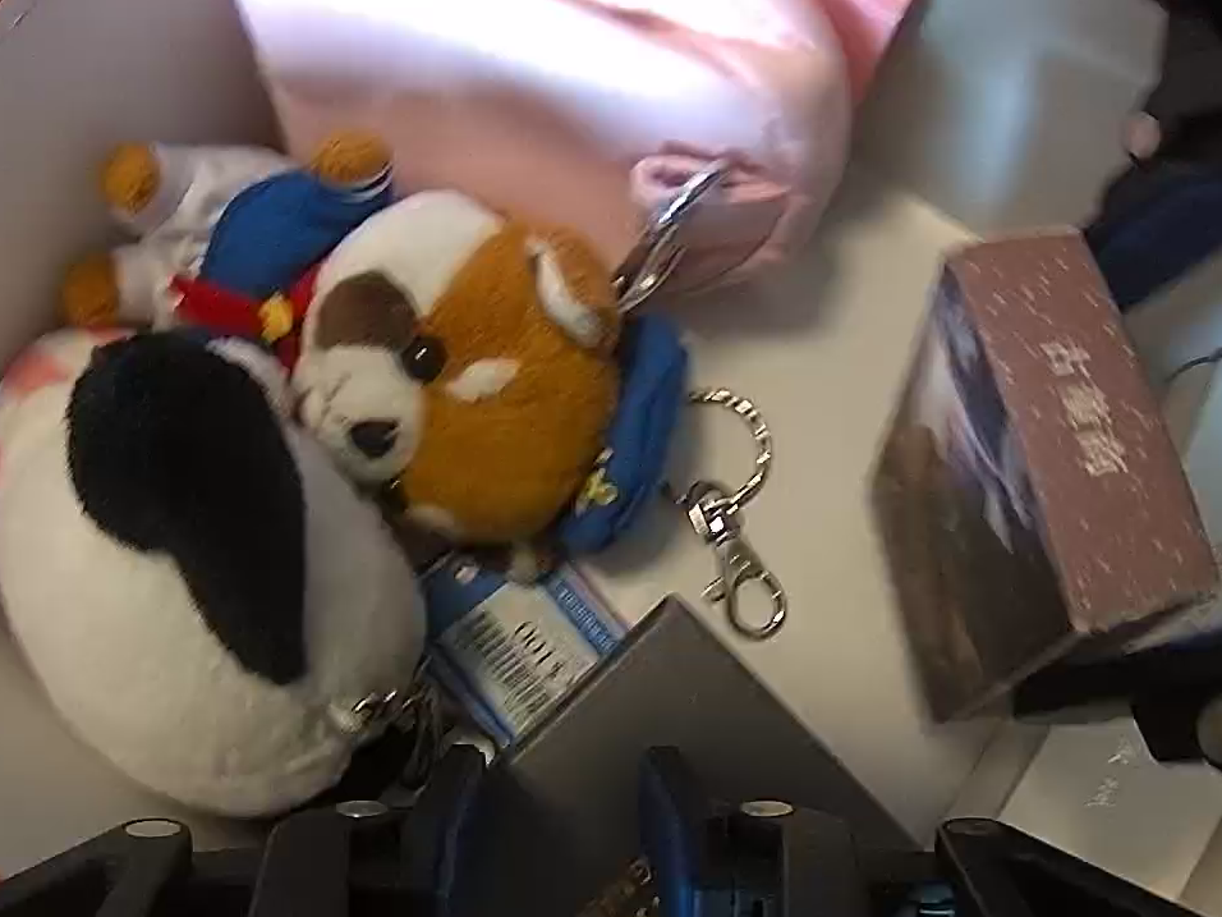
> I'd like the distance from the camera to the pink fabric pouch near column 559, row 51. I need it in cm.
14.8
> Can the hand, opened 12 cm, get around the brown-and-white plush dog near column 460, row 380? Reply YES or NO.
YES.
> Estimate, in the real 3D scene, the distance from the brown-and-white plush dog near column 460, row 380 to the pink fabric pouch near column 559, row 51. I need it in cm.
6.0
